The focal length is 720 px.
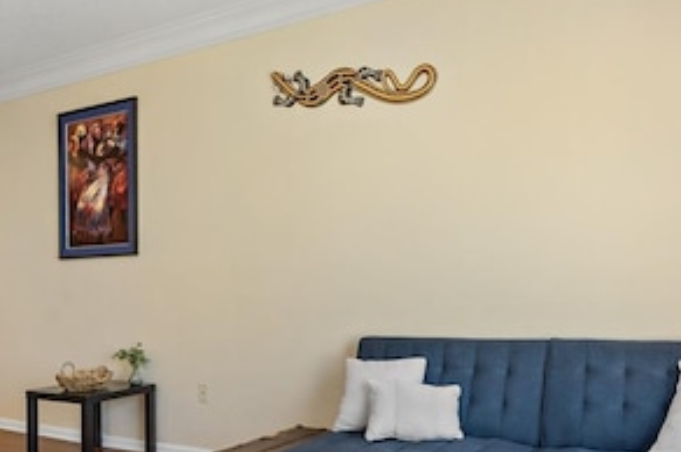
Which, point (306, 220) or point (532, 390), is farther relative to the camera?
point (306, 220)

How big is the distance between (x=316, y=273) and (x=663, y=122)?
70.6 inches

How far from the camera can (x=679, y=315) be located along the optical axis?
3.27m

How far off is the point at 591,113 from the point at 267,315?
1974 millimetres

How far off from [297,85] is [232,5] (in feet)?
2.11

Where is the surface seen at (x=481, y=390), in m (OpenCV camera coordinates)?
(0.62, 0.75, 3.37)

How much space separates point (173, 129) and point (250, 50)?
72cm

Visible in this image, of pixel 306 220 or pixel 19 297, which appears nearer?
pixel 306 220

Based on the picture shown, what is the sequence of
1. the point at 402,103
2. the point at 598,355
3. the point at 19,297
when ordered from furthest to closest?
1. the point at 19,297
2. the point at 402,103
3. the point at 598,355

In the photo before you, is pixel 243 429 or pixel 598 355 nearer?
pixel 598 355

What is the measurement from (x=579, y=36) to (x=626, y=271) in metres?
1.08

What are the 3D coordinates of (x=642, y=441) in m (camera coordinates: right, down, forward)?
(1.18, 0.87, 3.04)

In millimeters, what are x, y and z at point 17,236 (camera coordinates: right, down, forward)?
(-2496, 77, 5300)

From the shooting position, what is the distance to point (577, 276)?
11.3 feet

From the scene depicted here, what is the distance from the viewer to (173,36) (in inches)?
181

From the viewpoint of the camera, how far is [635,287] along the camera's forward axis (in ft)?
11.0

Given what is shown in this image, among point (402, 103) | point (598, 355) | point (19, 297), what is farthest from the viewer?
point (19, 297)

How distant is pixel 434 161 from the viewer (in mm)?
3800

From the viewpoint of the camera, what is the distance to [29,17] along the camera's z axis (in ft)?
13.9

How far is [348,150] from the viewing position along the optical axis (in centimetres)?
401

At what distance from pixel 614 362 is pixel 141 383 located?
2.82 metres

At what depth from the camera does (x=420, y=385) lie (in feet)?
10.9

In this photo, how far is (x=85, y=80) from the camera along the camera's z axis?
16.5 ft
